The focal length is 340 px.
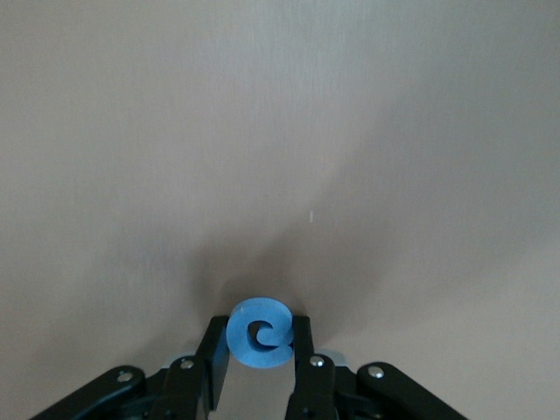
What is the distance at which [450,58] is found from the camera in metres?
0.142

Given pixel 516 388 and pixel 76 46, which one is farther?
pixel 516 388

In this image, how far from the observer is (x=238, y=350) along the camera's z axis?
0.483 ft

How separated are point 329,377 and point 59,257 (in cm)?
13.3

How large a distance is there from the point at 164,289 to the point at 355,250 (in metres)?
0.091

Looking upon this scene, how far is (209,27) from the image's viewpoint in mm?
141

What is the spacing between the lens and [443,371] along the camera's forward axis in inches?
6.49

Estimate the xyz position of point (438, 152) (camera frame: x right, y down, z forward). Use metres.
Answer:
(0.069, -0.026, 0.148)

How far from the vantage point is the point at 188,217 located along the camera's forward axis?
15.4cm

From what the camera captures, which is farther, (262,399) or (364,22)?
(262,399)

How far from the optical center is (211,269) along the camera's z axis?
157 mm

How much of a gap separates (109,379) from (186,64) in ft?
0.402

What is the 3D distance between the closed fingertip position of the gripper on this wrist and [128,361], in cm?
6.6

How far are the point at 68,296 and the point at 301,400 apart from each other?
0.421 ft

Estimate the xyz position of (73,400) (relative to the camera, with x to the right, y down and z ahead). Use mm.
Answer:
(-60, 55, 97)

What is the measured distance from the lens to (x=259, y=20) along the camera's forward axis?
0.140 meters

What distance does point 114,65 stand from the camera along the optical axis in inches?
5.65

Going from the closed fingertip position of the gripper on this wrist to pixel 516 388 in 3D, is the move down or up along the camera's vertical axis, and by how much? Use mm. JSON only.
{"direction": "down", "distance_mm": 28}

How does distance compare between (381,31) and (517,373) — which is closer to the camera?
(381,31)

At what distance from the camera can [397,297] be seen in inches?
6.25

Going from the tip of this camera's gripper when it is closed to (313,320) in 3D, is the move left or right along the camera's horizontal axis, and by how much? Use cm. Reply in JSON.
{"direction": "right", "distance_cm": 2.6}

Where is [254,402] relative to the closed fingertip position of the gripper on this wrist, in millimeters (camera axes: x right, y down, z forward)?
(-3, 36, 4)

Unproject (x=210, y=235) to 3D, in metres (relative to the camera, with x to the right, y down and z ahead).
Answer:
(-0.033, 0.011, 0.155)

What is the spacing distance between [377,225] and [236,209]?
0.064 m

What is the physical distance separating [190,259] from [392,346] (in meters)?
0.105
